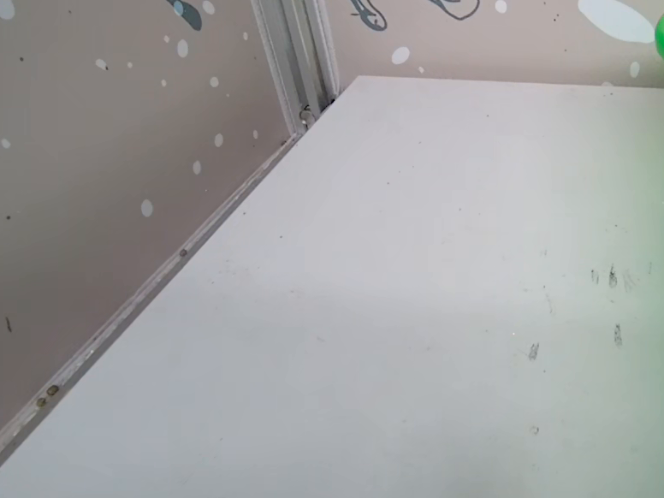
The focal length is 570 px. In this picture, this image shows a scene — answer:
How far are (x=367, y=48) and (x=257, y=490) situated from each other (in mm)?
375

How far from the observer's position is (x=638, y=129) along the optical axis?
1.203 feet

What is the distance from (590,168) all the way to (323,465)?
23.2 centimetres

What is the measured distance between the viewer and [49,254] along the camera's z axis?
0.385 meters

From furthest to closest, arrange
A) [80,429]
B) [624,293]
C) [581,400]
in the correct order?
1. [80,429]
2. [624,293]
3. [581,400]

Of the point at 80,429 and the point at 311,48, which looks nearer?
the point at 80,429

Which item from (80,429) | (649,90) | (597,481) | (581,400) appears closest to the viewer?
(597,481)

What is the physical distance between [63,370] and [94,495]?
147mm

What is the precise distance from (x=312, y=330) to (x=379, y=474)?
85mm

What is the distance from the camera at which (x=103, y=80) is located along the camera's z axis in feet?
1.313

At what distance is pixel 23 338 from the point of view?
0.380m

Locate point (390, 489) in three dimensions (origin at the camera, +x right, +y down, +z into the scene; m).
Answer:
(0.024, 0.084, 0.229)

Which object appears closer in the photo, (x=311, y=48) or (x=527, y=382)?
(x=527, y=382)

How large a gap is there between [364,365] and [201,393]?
7.1 centimetres

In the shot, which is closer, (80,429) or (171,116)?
(80,429)

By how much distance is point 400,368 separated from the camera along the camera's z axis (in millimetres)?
270

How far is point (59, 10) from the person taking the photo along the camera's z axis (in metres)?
0.370

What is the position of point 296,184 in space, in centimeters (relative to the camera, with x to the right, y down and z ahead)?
(-1.9, -4.1, 40.8)

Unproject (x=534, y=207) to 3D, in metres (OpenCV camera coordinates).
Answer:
(0.120, -0.023, 0.330)

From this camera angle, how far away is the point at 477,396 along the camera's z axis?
246mm

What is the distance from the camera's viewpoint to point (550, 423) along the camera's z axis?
22.6cm

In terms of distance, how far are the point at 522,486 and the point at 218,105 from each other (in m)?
0.364

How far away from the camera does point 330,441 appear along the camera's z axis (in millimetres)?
253
